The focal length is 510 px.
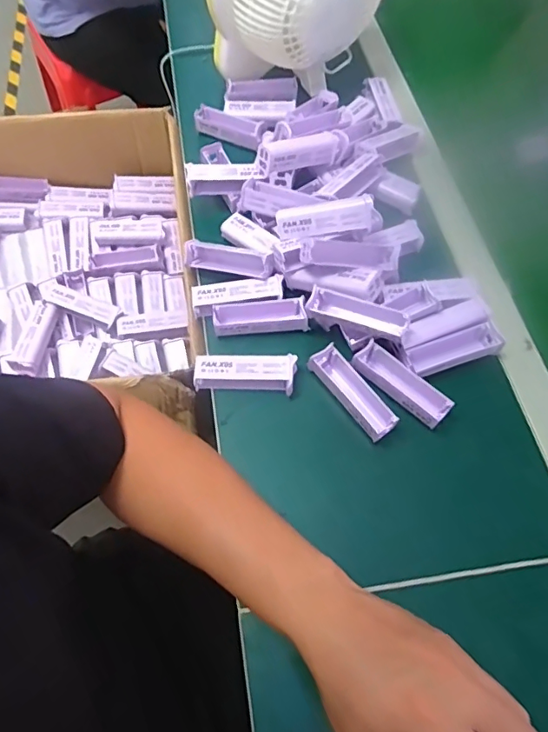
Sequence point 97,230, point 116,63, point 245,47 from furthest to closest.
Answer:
point 116,63, point 97,230, point 245,47

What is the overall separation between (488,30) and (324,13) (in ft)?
2.968

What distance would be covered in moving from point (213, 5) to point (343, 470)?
583 mm

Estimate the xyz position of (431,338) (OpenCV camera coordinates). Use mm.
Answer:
(156, -29, 521)

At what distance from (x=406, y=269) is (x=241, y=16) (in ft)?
1.231

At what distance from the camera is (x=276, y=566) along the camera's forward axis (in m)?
0.357

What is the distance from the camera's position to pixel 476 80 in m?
1.305

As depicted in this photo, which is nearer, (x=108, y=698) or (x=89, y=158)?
(x=108, y=698)

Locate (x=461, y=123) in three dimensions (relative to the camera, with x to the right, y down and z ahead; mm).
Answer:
(504, -656, 1363)

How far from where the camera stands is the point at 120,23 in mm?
1073

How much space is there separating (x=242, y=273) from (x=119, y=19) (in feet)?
2.944

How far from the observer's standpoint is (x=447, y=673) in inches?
11.76

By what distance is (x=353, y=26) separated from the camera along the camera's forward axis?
638 millimetres

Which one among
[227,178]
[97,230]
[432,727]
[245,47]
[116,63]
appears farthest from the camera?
[116,63]

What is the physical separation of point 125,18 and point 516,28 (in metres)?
0.919

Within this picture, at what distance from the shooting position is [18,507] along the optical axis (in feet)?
0.912

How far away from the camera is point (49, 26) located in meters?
1.073

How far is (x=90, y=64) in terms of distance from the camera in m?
1.125

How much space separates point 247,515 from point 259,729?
18.2cm

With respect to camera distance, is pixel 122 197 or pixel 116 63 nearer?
pixel 122 197

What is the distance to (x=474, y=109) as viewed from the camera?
1.332 m

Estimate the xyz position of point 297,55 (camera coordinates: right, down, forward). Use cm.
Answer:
(3.1, -40.5, 63.8)

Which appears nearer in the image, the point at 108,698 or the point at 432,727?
the point at 432,727
